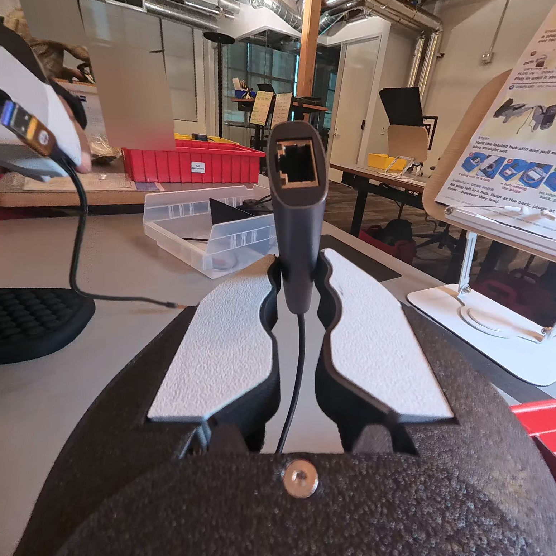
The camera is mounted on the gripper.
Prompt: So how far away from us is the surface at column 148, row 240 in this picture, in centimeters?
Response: 62.9 centimeters.

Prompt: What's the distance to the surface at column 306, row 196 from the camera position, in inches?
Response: 2.9 inches.

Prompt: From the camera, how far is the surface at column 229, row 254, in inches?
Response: 19.9 inches.

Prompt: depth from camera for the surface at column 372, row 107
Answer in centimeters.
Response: 475.8 centimeters.

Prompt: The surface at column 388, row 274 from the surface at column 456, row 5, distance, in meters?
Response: 5.668 meters.

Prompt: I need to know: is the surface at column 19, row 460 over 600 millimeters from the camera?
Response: Nope.

